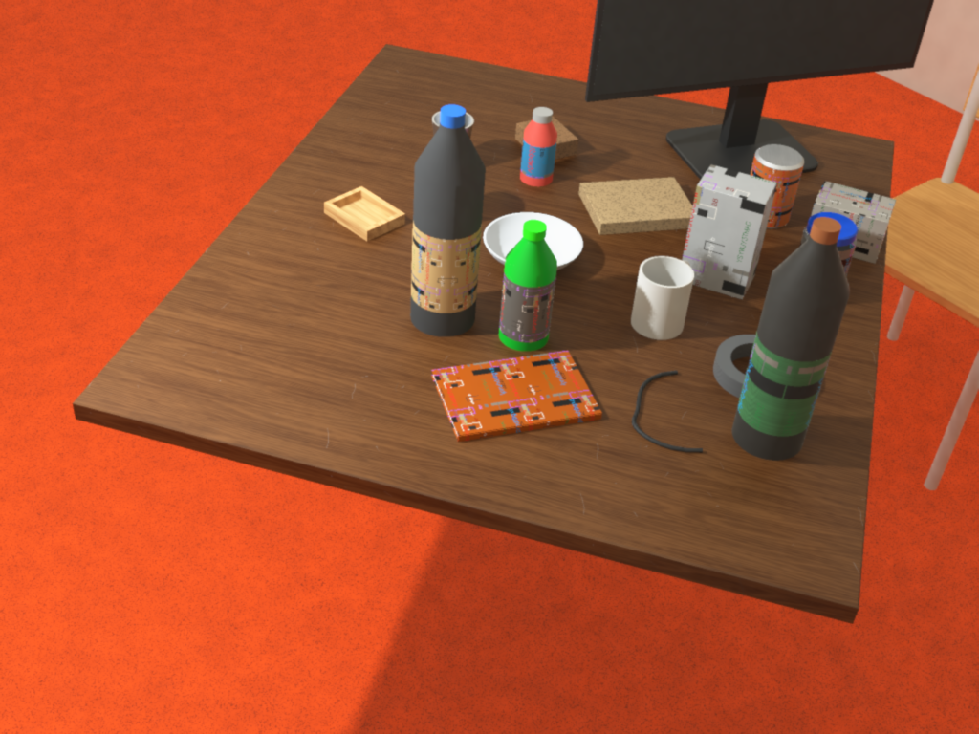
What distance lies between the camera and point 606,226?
72.30 inches

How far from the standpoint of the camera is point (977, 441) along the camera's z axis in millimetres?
2825

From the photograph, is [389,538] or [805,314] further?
[389,538]

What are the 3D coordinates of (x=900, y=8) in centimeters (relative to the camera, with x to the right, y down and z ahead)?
(66.5, -58.1, 198.1)

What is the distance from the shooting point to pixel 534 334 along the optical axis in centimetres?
160.1

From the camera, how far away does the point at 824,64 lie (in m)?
2.00

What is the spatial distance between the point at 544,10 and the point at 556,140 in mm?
2723

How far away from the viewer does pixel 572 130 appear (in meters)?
2.09

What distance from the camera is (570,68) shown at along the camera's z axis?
13.729ft

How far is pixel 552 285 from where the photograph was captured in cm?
156.7

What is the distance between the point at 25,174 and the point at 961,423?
2545 mm

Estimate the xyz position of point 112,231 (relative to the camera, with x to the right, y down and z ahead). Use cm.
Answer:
(-100.3, -36.0, 325.3)

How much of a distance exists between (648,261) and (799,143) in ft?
1.94

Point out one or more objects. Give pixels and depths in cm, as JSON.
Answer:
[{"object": "can", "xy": [782, 172], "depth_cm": 182.2}]

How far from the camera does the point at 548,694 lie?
2.21 meters

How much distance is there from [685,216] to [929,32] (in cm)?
267.7

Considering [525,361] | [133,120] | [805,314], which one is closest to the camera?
[805,314]

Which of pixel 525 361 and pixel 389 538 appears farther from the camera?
pixel 389 538
